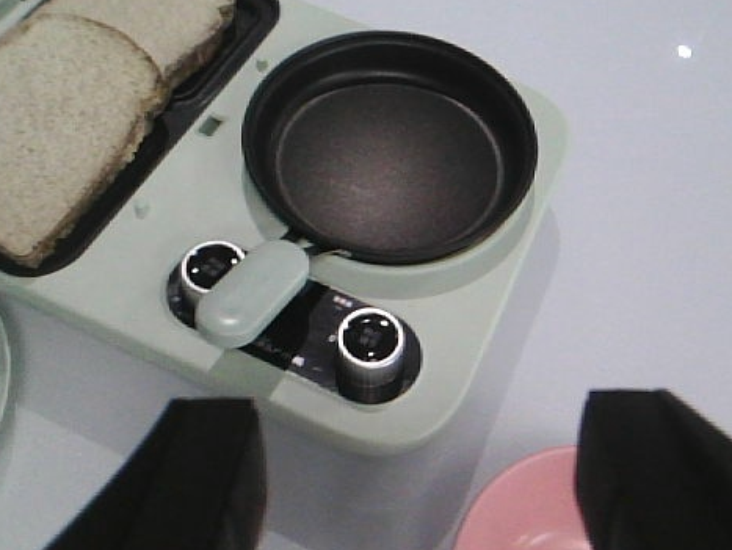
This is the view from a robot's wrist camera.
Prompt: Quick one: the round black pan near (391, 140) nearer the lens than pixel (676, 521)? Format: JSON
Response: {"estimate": false}

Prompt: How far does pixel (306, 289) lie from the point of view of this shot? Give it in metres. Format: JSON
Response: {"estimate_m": 0.392}

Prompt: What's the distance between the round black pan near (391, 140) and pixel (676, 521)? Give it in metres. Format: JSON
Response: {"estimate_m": 0.388}

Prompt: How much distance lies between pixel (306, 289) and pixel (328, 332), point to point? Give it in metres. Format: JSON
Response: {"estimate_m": 0.028}

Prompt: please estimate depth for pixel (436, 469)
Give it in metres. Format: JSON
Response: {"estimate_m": 0.409}

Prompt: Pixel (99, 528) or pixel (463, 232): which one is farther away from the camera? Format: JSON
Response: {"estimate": "pixel (463, 232)"}

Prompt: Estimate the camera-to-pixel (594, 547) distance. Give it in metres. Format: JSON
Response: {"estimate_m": 0.098}

